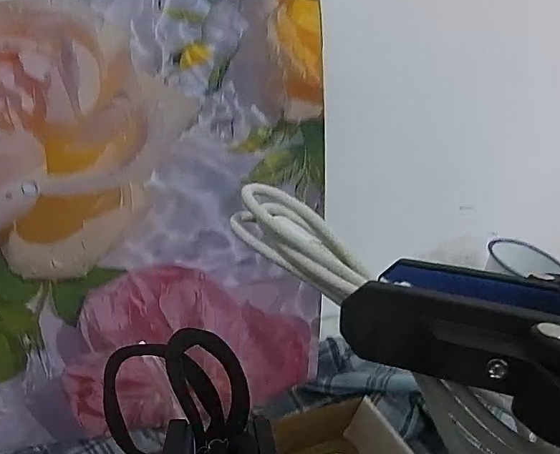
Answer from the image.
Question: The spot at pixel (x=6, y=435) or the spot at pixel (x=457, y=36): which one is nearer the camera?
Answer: The spot at pixel (x=6, y=435).

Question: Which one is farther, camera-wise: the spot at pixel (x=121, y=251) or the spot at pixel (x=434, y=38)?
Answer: The spot at pixel (x=434, y=38).

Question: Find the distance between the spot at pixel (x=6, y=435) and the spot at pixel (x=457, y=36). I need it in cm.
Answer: 50.5 cm.

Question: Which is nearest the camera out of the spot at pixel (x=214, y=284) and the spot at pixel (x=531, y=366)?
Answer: The spot at pixel (x=531, y=366).

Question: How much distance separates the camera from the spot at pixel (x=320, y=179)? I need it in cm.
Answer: 29.8 cm.

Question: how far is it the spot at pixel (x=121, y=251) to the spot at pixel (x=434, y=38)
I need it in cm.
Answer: 32.6 cm.

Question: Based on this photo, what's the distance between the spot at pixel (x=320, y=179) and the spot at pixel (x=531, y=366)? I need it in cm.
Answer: 23.7 cm.

